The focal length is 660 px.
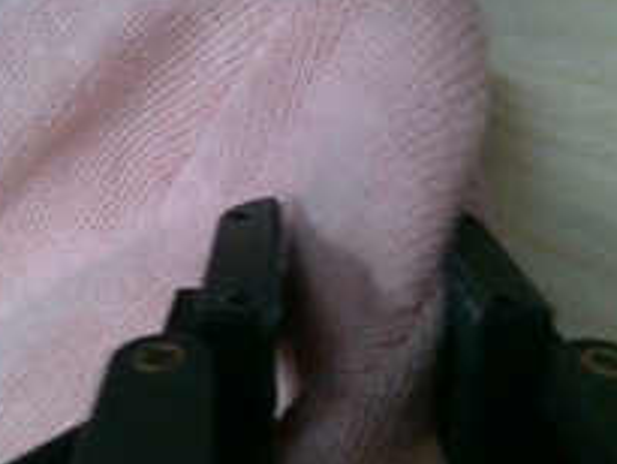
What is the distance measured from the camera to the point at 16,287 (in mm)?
125

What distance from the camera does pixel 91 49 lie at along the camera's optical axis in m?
0.10

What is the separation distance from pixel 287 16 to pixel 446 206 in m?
0.03

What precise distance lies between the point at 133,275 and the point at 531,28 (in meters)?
0.08

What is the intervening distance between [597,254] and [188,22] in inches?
2.93

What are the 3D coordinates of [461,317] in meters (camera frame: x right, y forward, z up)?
(0.017, 0.073, -0.009)

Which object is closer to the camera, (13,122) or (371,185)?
(371,185)

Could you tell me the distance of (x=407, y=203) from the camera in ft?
0.25

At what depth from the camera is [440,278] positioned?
0.08 metres

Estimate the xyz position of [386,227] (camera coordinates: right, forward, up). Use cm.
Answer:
(0.9, 7.9, 0.1)

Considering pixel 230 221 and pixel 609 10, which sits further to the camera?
pixel 609 10

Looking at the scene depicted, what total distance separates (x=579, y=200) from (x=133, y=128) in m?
0.07

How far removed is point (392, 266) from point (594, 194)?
51 mm

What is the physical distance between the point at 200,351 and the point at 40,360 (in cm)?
5.7

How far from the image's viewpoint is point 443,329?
0.08 metres

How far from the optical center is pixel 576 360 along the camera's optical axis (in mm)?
67

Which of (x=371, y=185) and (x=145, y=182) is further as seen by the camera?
(x=145, y=182)

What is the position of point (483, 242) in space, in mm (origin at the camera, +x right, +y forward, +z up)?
(21, 82, -1)

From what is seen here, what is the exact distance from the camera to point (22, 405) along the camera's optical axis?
0.359 feet

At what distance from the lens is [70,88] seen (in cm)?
9.8

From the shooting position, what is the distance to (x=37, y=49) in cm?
9.8
